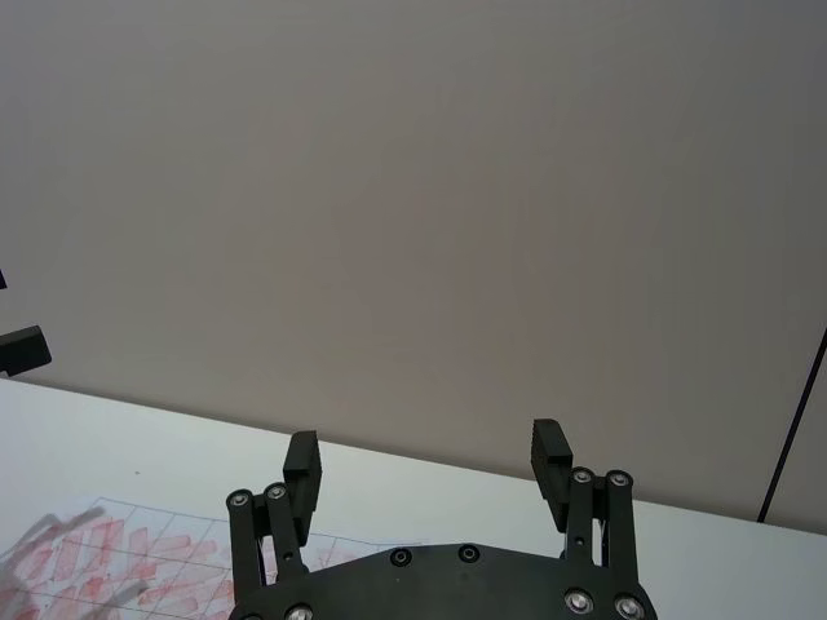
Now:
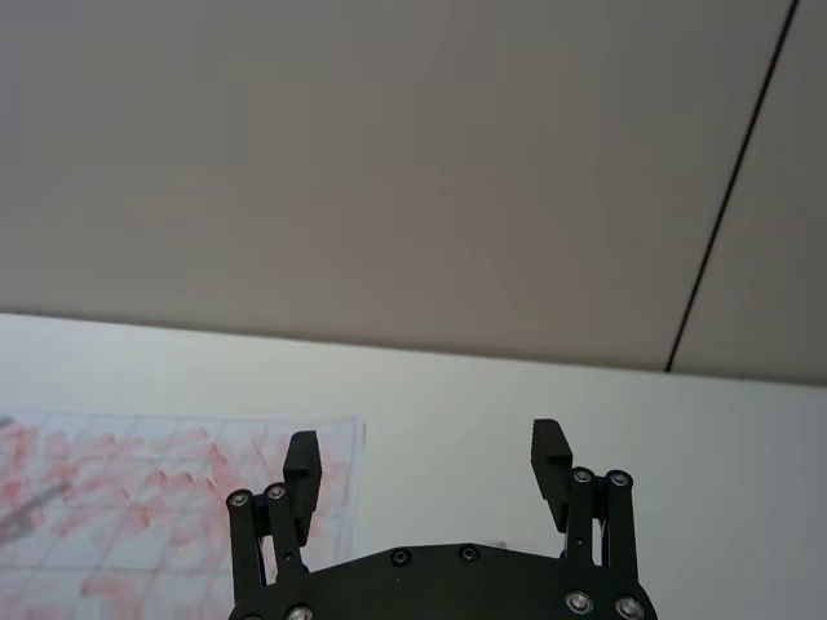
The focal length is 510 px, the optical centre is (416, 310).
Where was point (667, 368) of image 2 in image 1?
[759, 519]
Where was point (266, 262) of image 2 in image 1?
[347, 374]
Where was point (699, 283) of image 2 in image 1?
[795, 431]
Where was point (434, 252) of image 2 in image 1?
[511, 377]
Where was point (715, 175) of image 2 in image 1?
[810, 323]
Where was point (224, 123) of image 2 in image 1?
[323, 247]
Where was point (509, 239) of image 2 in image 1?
[588, 371]
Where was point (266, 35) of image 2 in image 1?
[370, 176]
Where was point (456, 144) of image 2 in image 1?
[539, 278]
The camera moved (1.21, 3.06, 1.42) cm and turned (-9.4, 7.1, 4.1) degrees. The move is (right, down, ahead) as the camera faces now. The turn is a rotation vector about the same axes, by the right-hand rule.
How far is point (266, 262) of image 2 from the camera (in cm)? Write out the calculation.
In image 1: (347, 374)
Lens distortion: small
With the camera's turn undone = (347, 374) rotated by (9.4, -7.1, -4.1) degrees = (284, 298)
Shift in y = 298 - 262 = 36 px
Pixels from centre = 298 - 310 = -12 px
Depth = (focal length * move down - pixels from centre * move ahead) / shift = (510 * 3.06 - (-12) * 1.42) / 36 = (1560.6 - (-17.04)) / 36 = 1577.64 / 36 = 43.8 cm
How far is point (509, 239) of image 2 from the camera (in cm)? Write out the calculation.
In image 1: (588, 371)
Lens distortion: small
With the camera's turn undone = (588, 371) rotated by (9.4, -7.1, -4.1) degrees = (520, 277)
Shift in y = 277 - 239 = 38 px
Pixels from centre = 277 - 310 = -33 px
Depth = (focal length * move down - pixels from centre * move ahead) / shift = (510 * 3.06 - (-33) * 1.42) / 38 = (1560.6 - (-46.86)) / 38 = 1607.46 / 38 = 42.3 cm
